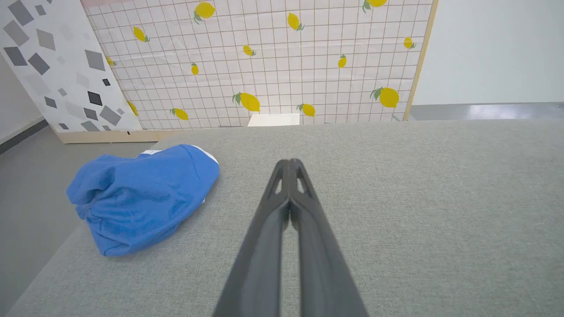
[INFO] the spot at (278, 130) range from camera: 45 centimetres.
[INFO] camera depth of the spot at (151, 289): 21 centimetres.
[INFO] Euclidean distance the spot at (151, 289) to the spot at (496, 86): 149 centimetres.
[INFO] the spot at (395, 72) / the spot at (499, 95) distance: 67 centimetres.
